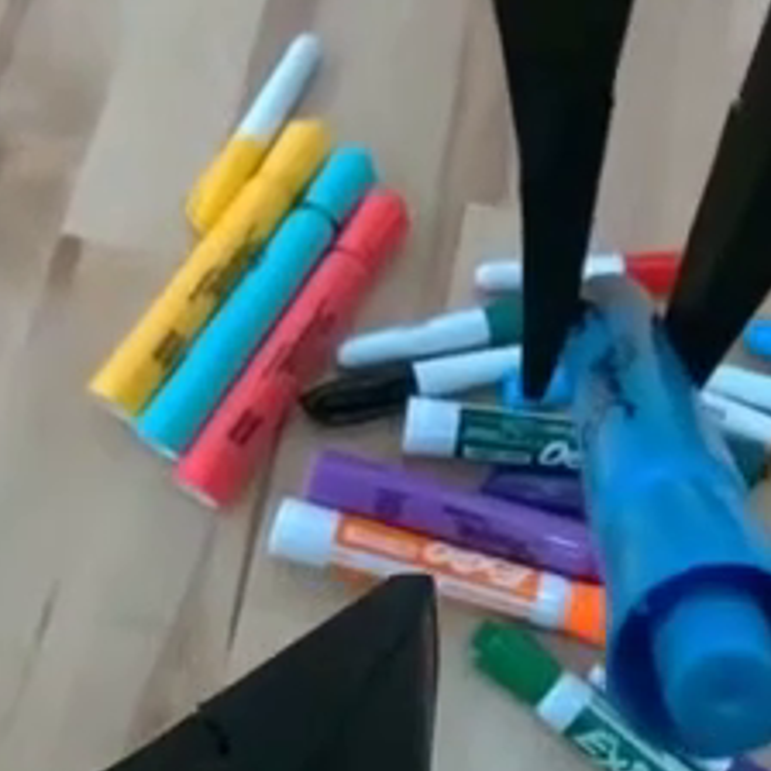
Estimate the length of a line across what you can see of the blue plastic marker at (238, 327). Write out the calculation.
Physical size ≈ 12.2 cm
Edges: (152, 447), (366, 151)
Size in pixels = √((366 - 152)² + (447 - 151)²) = 365 px
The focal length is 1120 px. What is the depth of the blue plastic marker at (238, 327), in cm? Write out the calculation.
Depth = focal length × physical size / size in pixels = 1120 × 12.2 / 365 = 37.4 cm
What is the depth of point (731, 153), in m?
0.181
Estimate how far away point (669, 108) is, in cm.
42.2
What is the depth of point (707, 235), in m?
0.178
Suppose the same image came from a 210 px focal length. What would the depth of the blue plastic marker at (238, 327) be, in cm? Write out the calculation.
Depth = focal length × physical size / size in pixels = 210 × 12.2 / 365 = 7.0 cm
